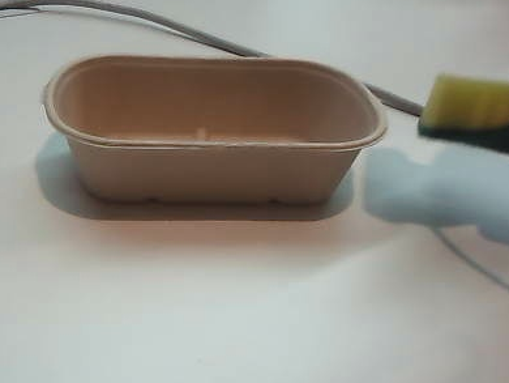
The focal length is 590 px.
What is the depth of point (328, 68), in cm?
36.7
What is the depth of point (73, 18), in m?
0.537
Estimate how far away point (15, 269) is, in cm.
28.5
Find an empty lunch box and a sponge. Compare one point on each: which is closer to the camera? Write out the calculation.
Empty lunch box: pixel (214, 127), depth: about 38.4 cm
Sponge: pixel (490, 109), depth: about 30.4 cm
Depths: 30.4 < 38.4
Answer: sponge
